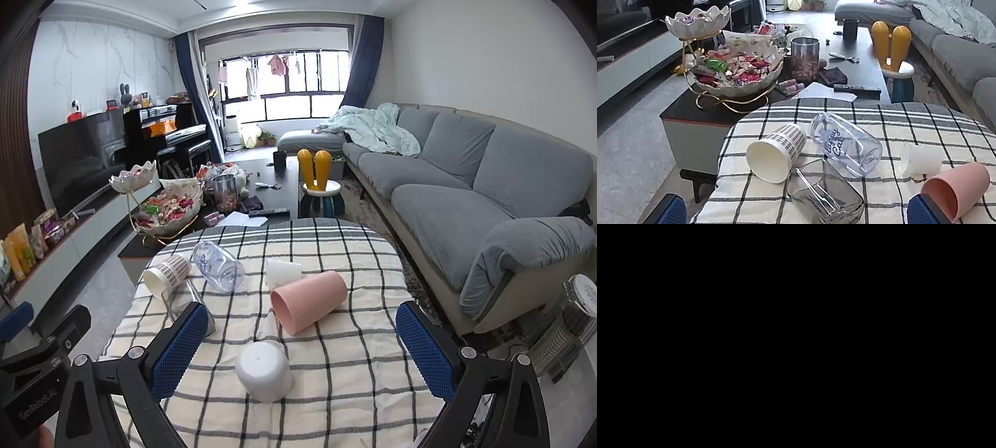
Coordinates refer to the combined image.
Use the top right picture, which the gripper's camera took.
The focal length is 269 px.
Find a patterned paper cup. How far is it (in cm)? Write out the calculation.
Pixel: (776, 152)
Opposite edges: (756, 140), (796, 160)
Apparent span = √((796 - 756)² + (160 - 140)²) = 45 px
Actual span ≈ 6.5 cm
Depth = focal length × actual span / apparent span = 269 × 6.5 / 45 = 38.9 cm
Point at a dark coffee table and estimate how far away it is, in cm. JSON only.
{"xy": [678, 108], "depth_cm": 78.0}
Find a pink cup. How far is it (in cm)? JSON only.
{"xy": [957, 189], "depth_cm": 29.4}
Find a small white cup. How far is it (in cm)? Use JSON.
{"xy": [920, 161], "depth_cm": 39.1}
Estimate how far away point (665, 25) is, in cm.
201.4
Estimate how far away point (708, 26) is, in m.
0.655
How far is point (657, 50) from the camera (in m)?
1.826
